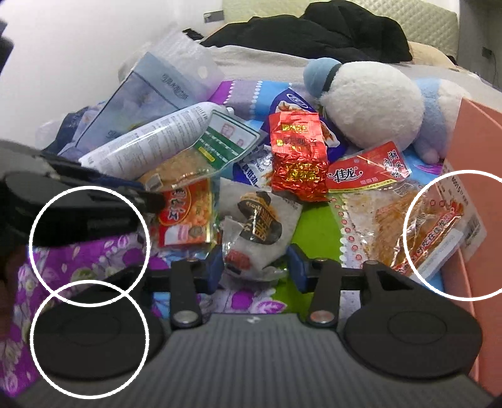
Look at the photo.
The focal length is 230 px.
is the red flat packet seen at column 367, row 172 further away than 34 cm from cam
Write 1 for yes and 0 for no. 0
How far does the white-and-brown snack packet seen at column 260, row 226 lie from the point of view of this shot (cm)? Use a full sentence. From the look of it, the white-and-brown snack packet seen at column 260, row 226 is 14.1 cm from the camera.
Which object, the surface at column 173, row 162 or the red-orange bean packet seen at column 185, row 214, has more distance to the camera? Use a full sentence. Of the surface at column 173, row 162 and the red-orange bean packet seen at column 185, row 214, the one with the larger depth is the surface at column 173, row 162.
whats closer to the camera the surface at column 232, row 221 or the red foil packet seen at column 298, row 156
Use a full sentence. Comparing the surface at column 232, row 221 with the red foil packet seen at column 298, row 156, the nearer to the camera is the surface at column 232, row 221.
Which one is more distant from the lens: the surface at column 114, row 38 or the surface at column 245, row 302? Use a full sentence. Ranking the surface at column 114, row 38 and the surface at column 245, row 302 by depth, the farther comes out as the surface at column 114, row 38.
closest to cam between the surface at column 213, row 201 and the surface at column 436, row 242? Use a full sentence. For the surface at column 213, row 201 versus the surface at column 436, row 242, closer to the camera is the surface at column 436, row 242.
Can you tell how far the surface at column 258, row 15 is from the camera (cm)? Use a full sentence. The range from the camera to the surface at column 258, row 15 is 132.8 cm.
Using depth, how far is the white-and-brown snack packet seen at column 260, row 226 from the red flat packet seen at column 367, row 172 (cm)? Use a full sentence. The 3D distance between the white-and-brown snack packet seen at column 260, row 226 and the red flat packet seen at column 367, row 172 comes to 16.0 cm.
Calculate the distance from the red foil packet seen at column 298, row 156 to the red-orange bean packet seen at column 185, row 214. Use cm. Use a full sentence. As the crow flies, the red foil packet seen at column 298, row 156 to the red-orange bean packet seen at column 185, row 214 is 11.9 cm.
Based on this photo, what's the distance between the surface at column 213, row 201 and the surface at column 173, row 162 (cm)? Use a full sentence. A string stretched from the surface at column 213, row 201 to the surface at column 173, row 162 would measure 8.1 cm.
